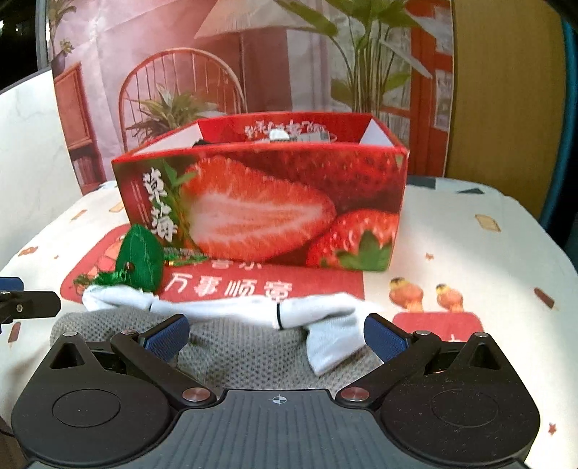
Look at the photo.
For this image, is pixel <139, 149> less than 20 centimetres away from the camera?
Nope
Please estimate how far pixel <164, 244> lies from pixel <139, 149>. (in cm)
13.6 centimetres
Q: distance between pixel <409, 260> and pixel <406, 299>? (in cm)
6.5 centimetres
